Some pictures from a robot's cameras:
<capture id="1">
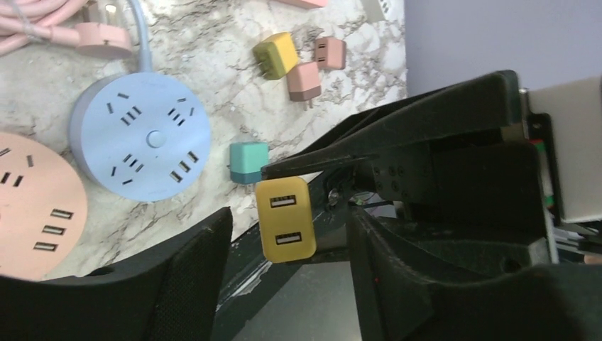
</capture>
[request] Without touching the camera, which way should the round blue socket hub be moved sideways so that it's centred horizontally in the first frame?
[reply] right
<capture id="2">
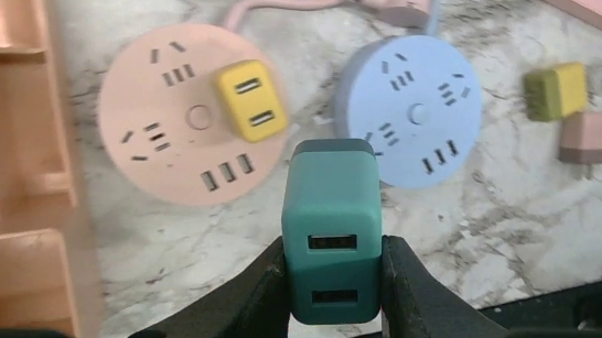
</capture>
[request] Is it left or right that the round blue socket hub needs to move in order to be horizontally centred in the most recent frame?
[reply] left
